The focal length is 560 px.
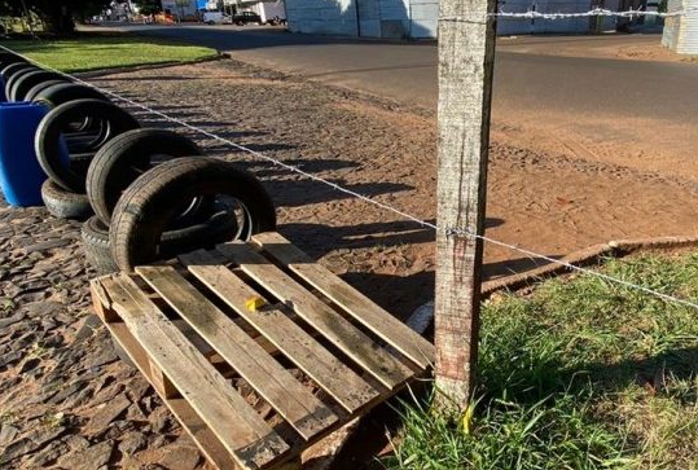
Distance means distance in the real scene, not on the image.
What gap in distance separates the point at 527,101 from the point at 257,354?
947 cm

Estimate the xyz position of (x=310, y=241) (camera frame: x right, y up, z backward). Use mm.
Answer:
(-284, -55, -4655)

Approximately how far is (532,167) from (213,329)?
460cm

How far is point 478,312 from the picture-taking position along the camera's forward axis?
6.98 feet

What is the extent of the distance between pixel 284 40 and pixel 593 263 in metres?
32.6

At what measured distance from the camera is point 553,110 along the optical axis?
959cm

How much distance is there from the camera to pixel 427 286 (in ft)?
12.3

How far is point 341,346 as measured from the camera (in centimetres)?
254

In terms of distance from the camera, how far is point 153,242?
3.40 metres

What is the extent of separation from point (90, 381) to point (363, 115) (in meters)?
7.55

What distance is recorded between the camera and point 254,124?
9449 millimetres

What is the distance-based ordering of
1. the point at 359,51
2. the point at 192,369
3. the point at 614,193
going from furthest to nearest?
1. the point at 359,51
2. the point at 614,193
3. the point at 192,369

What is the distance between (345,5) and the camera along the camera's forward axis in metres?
41.7

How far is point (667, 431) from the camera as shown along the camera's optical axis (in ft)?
6.78

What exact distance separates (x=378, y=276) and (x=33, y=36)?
35.6 meters

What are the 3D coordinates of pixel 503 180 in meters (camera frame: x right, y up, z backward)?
(1.66, 0.58, -5.77)

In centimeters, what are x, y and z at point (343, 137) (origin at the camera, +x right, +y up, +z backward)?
(-2, 140, -820)

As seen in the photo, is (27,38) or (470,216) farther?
(27,38)

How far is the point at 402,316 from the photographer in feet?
11.2

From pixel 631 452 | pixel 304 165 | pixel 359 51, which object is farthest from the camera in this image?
pixel 359 51

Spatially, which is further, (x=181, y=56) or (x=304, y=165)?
(x=181, y=56)

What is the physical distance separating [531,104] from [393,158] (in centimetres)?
468

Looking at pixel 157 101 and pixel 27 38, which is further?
pixel 27 38
